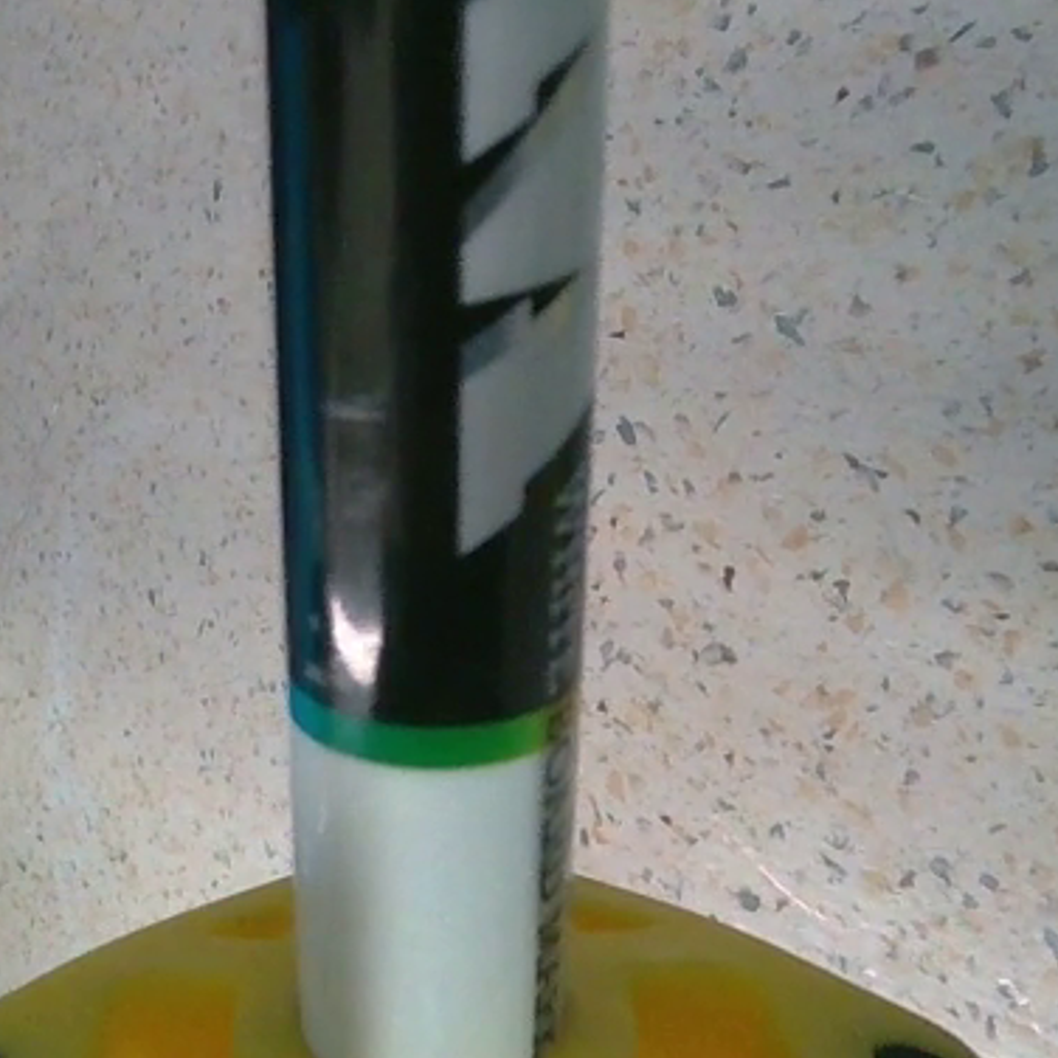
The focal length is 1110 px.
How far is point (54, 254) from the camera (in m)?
0.33
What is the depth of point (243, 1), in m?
0.26
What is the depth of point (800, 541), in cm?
15.8
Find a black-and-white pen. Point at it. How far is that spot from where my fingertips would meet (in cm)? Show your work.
Where the fingertips would meet: at (434, 927), depth ~ 9.3 cm
Black-and-white pen: at (429, 395), depth ~ 5.0 cm
Forward = object depth - fingertip depth = 5.0 - 9.3 = -4.3 cm
Right of the fingertips ~ -0.1 cm
Down from the fingertips ~ -4.0 cm
Distance = sqrt(forward**2 + right**2 + down**2) = sqrt((-4.3)**2 + (-0.1)**2 + (-4.0)**2) = 5.9 cm
